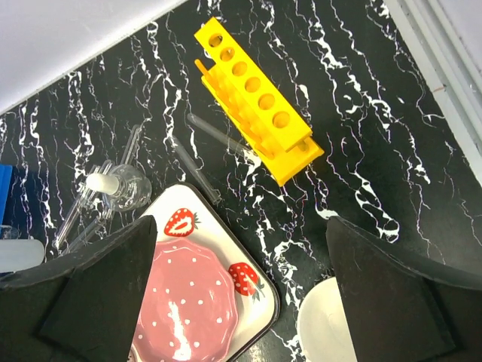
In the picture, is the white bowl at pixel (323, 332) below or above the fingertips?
The white bowl at pixel (323, 332) appears below the fingertips in the picture.
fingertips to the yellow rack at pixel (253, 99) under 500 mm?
yes
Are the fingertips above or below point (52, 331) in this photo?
The fingertips appear above point (52, 331) in the photo.
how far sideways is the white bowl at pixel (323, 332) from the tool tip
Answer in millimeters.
91 mm right, roughly.
